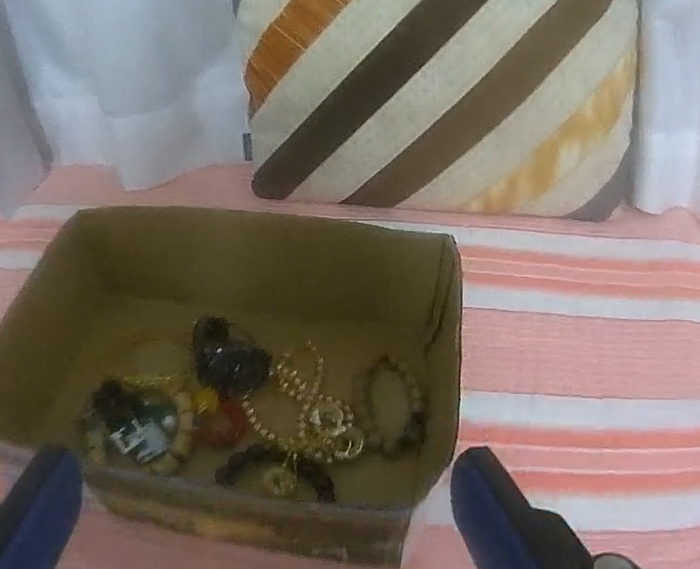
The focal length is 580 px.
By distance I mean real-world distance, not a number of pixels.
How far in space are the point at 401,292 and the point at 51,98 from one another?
0.484 m

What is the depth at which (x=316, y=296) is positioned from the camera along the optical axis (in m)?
0.438

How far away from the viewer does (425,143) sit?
50.7 cm

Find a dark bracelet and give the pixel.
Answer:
[275,470]

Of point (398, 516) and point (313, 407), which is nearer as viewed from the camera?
point (398, 516)

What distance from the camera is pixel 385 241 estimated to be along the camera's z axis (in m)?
0.394

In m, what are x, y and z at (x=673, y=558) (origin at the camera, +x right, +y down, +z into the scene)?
(0.218, 0.174, 0.301)

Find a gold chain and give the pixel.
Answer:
(308, 395)

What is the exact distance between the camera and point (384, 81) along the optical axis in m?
0.476

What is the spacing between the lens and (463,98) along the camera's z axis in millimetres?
477

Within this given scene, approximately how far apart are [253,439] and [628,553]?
263 mm

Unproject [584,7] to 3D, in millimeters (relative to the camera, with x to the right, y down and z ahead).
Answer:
(216, -242, 440)

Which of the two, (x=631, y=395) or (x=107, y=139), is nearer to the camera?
(x=631, y=395)

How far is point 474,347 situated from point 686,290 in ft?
0.767

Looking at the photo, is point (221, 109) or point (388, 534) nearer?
point (388, 534)

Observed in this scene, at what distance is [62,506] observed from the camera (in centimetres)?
9.9

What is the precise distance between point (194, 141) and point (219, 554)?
17.27 inches

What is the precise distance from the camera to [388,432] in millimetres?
374

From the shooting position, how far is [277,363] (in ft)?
1.374
